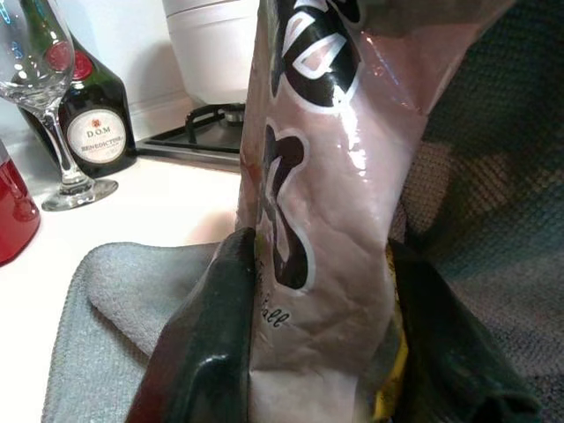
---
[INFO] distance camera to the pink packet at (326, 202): 0.055 m.
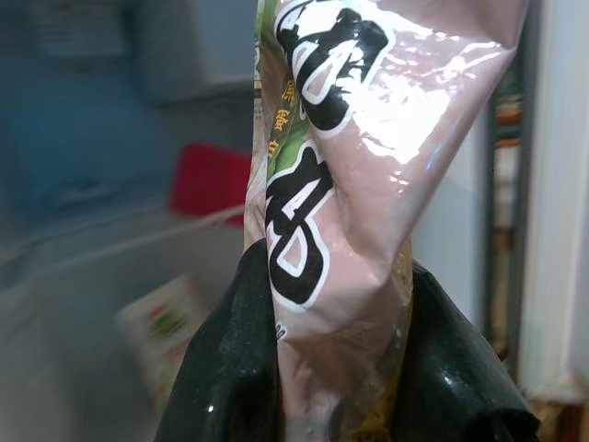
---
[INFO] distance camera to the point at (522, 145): 0.295 m.
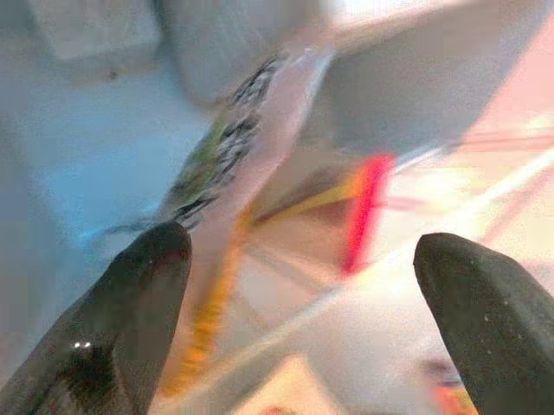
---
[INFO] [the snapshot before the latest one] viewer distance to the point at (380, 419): 0.062 m.
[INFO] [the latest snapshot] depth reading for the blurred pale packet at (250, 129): 0.155 m.
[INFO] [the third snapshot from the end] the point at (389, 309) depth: 0.058 m.
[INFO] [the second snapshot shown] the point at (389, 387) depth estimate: 0.061 m.
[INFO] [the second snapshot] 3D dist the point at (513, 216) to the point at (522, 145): 0.063 m.
